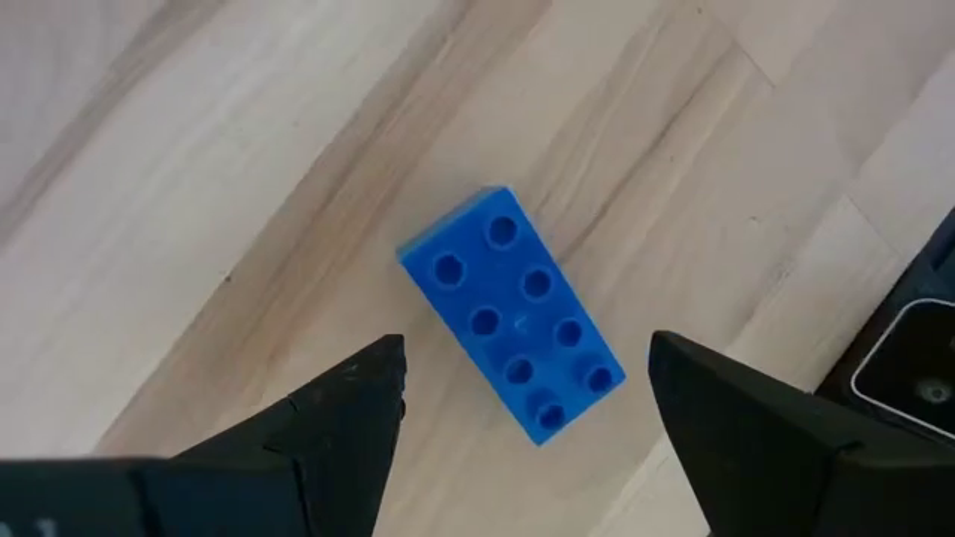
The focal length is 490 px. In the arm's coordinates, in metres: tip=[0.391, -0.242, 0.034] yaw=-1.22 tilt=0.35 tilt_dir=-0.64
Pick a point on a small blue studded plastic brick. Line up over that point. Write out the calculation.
Small blue studded plastic brick: at (479, 263)
Spot straight below the gripper: (505, 340)
Error right in the image ≈ -0.005 m
Error up in the image ≈ 0.020 m
Image right, in the arm's axes = (cos(yaw), sin(yaw)) = (cos(-1.22), sin(-1.22)) = (0.344, -0.939)
Image up, in the arm's axes = (-sin(yaw), cos(yaw)) = (0.939, 0.344)
Move = error right × image right + error up × image up = -0.005 × (0.344, -0.939) + 0.020 × (0.939, 0.344) = (0.017, 0.012) m
Target = tip + move = (0.391, -0.242) + (0.017, 0.012) = (0.408, -0.230) m
Length of the move = √(0.017² + 0.012²) = 0.021 m
Lined up before moving (within 0.02 m)? 0.021 ≥ 0.02, so no
